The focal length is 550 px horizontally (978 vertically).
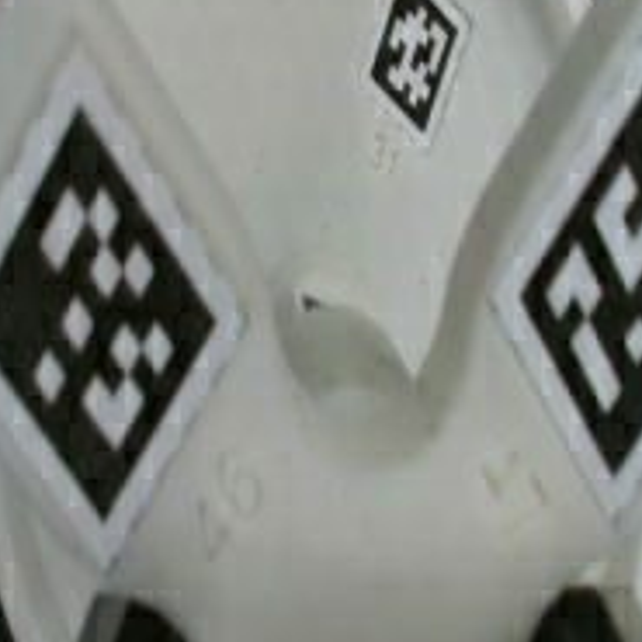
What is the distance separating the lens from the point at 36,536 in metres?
0.174

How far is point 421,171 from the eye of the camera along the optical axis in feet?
0.577

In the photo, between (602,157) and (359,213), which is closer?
(602,157)

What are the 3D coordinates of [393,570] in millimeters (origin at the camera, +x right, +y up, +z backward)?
(8, -16, -62)

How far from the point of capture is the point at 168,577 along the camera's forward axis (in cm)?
6.2

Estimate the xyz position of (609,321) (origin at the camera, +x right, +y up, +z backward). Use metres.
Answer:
(0.029, 0.000, -0.056)

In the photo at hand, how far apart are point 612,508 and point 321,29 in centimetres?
12.9

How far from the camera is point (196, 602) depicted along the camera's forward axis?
63 mm

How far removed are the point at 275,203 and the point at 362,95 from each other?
34 millimetres

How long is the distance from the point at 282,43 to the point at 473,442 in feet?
0.411

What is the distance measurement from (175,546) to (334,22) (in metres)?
0.127

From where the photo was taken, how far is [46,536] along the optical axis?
174mm

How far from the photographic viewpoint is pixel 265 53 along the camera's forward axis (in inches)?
6.61

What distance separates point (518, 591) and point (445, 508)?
11mm

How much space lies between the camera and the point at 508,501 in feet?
0.198

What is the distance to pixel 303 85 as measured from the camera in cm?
17.0

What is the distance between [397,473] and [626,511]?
2.5 centimetres

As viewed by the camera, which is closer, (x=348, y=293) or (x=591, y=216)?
(x=591, y=216)

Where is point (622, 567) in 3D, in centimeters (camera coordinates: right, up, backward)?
(9.6, -4.4, -17.3)

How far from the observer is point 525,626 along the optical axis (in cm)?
6.4

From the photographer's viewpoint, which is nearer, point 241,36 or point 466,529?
point 466,529
